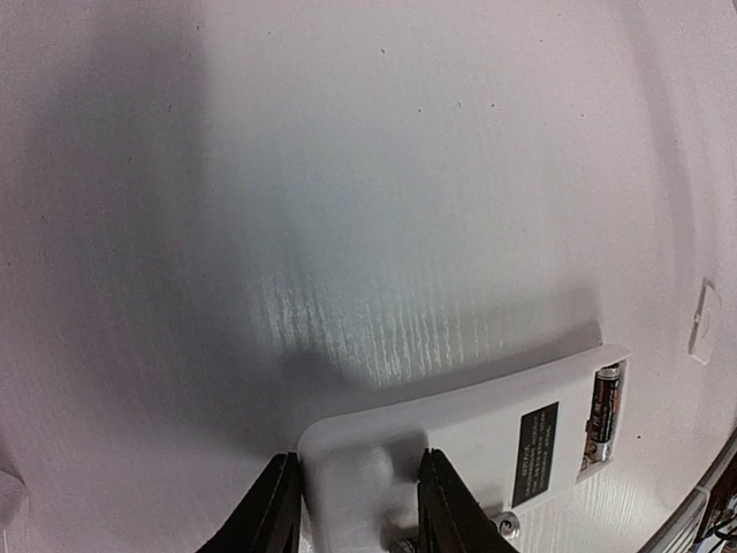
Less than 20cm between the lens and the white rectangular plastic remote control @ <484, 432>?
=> yes
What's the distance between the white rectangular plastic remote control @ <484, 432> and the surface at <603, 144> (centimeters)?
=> about 12.6cm
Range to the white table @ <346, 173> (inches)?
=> about 3.9in
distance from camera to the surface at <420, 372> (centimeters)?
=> about 11.2cm
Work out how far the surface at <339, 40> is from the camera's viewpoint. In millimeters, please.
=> about 97mm
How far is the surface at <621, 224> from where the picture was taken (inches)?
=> about 5.7in
